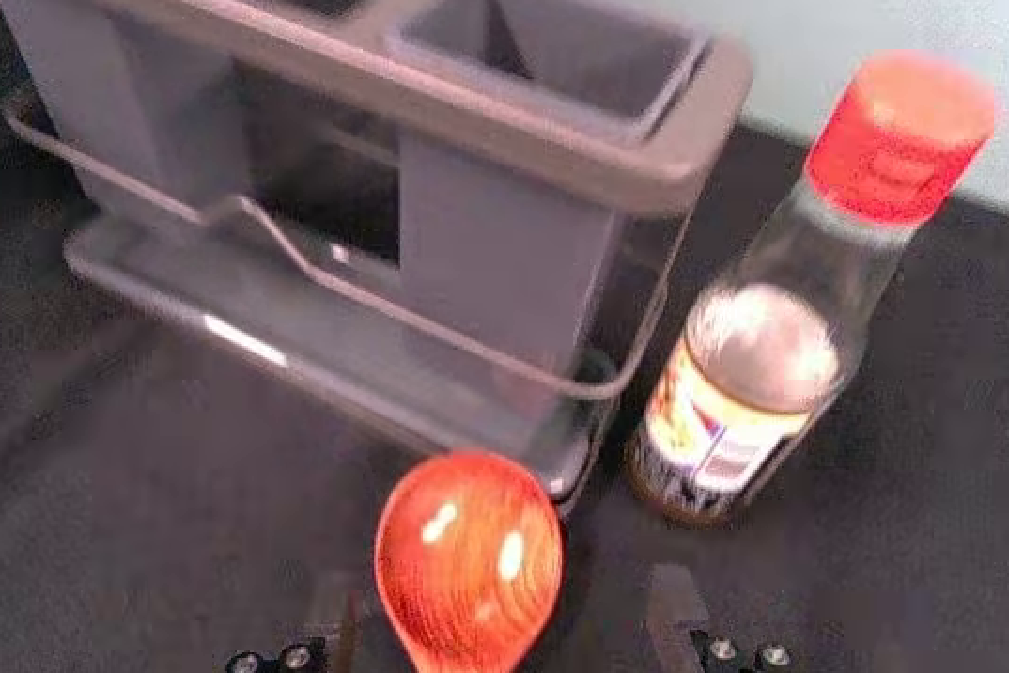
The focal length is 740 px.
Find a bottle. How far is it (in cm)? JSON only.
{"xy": [773, 343], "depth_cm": 19.4}
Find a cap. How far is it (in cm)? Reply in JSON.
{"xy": [906, 130], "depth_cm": 14.6}
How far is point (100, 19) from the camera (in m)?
0.212
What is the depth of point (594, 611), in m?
0.251
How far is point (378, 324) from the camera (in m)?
0.305
